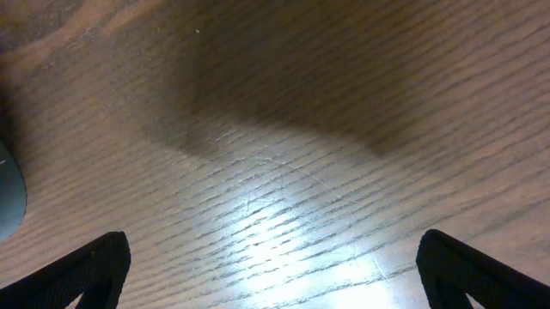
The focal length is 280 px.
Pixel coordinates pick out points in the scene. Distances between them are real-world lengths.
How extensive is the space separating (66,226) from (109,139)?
0.198ft

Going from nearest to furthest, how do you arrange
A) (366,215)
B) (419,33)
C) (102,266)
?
(102,266)
(419,33)
(366,215)

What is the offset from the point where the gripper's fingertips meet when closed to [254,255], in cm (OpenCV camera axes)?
(-0.9, 1.9, 5.1)

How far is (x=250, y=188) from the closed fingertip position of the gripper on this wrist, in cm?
4.8

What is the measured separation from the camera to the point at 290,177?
0.134m

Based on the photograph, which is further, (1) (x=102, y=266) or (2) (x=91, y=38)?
(2) (x=91, y=38)

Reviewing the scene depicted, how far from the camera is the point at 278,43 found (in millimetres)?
122

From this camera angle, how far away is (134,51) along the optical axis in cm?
13.0

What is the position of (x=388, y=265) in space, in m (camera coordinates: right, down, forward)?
(0.058, 0.056, 0.139)

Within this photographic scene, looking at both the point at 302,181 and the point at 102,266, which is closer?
the point at 102,266

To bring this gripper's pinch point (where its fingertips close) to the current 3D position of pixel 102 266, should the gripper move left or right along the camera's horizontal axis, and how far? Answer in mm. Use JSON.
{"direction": "left", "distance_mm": 49}

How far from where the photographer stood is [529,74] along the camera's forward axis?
0.113m

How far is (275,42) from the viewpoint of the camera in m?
0.122

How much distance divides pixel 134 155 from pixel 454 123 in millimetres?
151

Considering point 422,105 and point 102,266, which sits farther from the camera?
point 422,105

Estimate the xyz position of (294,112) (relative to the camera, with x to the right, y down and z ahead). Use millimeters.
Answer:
(10, -19, 127)

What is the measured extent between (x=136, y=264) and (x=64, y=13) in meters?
0.133

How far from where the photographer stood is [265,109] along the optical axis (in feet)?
0.422

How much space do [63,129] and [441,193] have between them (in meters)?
0.189

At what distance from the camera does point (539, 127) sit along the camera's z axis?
0.117 meters

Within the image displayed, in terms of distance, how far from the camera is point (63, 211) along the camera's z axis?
0.154m

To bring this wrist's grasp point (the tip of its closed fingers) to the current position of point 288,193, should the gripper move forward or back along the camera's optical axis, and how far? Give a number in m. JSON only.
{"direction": "forward", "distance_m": 0.042}

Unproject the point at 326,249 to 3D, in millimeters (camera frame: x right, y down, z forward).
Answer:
(27, 49, 141)

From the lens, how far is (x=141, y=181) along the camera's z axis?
14.4cm

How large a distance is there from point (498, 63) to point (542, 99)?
0.024m

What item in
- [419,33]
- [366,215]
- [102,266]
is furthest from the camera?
[366,215]

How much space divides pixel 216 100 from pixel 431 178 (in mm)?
105
